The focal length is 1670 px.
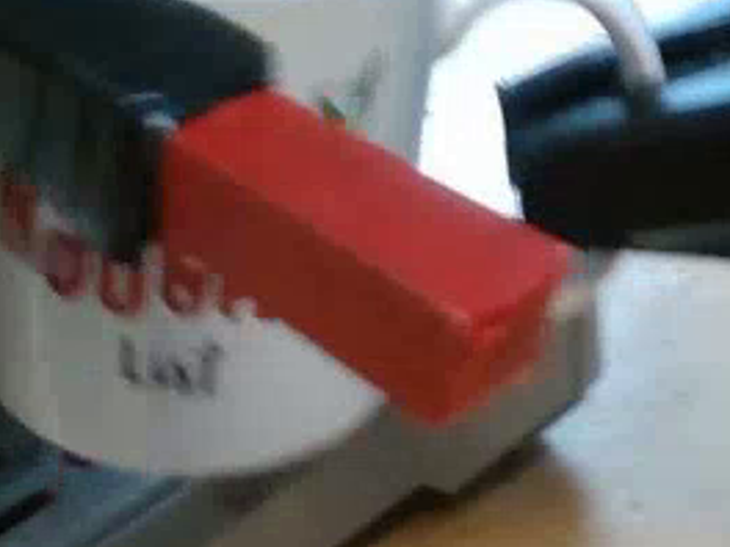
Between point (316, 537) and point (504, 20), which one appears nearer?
point (316, 537)

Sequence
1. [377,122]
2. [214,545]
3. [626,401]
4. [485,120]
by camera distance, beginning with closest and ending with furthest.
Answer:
[377,122] → [214,545] → [626,401] → [485,120]

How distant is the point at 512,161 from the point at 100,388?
0.267 ft

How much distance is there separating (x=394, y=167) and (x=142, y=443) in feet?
0.381

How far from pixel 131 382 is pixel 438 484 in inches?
5.42

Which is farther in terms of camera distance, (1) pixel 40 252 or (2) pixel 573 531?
(2) pixel 573 531

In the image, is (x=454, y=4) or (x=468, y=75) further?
(x=468, y=75)

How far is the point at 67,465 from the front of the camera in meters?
0.345

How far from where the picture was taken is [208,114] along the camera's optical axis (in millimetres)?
195

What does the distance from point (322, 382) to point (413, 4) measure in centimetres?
6.9

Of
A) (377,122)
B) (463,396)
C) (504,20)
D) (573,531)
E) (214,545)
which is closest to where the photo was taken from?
(463,396)

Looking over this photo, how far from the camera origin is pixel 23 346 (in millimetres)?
291

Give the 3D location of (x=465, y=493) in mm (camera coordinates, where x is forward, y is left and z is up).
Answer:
(436, -26, -57)

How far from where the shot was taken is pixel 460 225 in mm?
184

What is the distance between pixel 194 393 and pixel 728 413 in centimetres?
23.4

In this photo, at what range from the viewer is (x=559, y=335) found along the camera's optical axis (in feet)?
1.407

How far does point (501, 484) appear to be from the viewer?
0.440 m

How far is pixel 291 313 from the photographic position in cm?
18.7

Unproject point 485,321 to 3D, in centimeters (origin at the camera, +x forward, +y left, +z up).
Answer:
(17.4, -1.2, -0.5)

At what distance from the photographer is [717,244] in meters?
0.292

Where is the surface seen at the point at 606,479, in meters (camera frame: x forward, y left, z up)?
(0.447, -0.064, -0.055)

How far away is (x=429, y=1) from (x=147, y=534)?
12.8 centimetres

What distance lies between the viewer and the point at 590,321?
443mm
